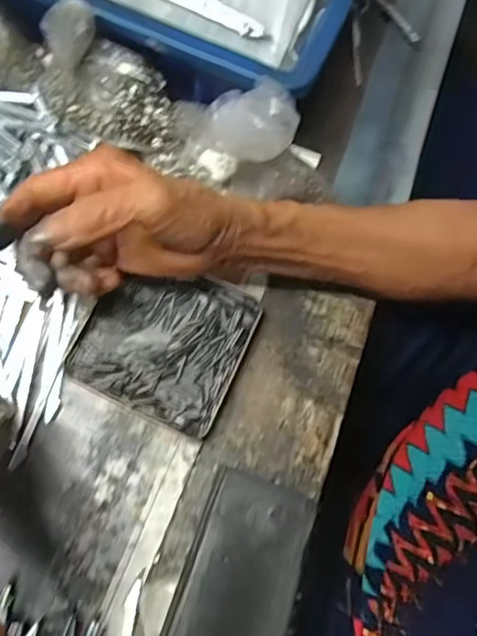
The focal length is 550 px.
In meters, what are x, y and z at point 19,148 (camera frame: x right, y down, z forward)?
(-0.146, -0.113, 0.345)

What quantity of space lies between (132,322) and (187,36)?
7.06 inches

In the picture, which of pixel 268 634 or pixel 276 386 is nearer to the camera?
pixel 268 634

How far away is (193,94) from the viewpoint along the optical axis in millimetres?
363

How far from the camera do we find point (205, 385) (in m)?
0.335

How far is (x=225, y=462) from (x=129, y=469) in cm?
5.6

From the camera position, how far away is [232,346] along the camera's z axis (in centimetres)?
34.1

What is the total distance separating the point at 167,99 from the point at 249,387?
7.59 inches

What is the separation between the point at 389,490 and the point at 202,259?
0.192 metres

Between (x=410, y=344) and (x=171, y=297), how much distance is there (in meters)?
0.203

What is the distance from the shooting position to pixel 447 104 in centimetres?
115.6

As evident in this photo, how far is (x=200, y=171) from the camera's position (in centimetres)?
34.5

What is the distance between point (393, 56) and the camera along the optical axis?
422 mm

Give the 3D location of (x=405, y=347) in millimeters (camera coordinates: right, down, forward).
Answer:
(130, 22, 443)

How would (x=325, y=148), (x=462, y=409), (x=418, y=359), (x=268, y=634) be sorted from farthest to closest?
1. (x=418, y=359)
2. (x=325, y=148)
3. (x=462, y=409)
4. (x=268, y=634)

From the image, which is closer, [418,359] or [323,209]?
[323,209]

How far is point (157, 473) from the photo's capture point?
0.321 m

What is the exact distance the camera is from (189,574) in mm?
302

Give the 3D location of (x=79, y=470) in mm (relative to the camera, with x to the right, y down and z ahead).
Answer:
(-93, 87, 318)

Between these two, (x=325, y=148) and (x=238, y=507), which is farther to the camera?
(x=325, y=148)

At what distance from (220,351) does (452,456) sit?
0.143m

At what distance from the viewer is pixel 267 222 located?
0.978 ft

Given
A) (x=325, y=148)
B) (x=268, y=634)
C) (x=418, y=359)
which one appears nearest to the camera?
(x=268, y=634)
